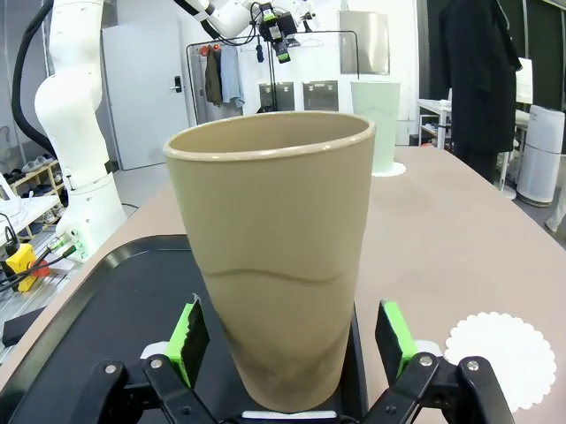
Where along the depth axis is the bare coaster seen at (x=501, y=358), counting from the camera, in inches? Around 7.2 in.
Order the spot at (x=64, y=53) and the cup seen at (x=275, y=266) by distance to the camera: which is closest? It's the cup seen at (x=275, y=266).
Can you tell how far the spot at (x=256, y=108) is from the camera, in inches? I'd estimate 146.2 in.
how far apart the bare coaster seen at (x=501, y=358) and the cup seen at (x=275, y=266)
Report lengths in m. Approximately 0.197 m.
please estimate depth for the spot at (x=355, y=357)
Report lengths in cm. Somewhere near 19.1 cm.
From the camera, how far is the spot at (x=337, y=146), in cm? Approximately 9.4 cm.
